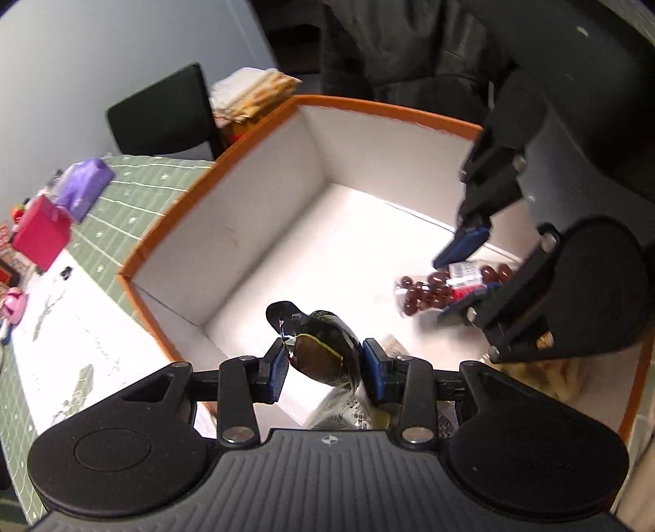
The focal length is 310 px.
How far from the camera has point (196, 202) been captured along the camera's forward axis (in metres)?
0.214

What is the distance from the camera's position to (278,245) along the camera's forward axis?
0.299 metres

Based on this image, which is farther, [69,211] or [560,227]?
[69,211]

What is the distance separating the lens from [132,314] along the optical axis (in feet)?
1.044

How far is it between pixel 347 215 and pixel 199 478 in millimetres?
271

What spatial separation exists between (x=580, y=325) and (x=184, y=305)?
270 mm

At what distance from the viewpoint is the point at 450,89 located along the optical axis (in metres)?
0.470

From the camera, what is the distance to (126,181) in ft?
1.728

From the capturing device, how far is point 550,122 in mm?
85

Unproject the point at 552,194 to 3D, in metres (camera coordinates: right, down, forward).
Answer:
(0.082, -0.029, 0.088)

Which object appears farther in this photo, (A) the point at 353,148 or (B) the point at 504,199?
(A) the point at 353,148

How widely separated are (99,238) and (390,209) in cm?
51.2

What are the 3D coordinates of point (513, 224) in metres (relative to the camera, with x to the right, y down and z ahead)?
(0.138, -0.037, 0.196)

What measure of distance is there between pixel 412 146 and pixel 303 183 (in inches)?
4.81

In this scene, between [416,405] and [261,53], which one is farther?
[261,53]

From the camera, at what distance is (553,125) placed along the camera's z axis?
84 mm

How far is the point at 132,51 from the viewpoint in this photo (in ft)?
2.180
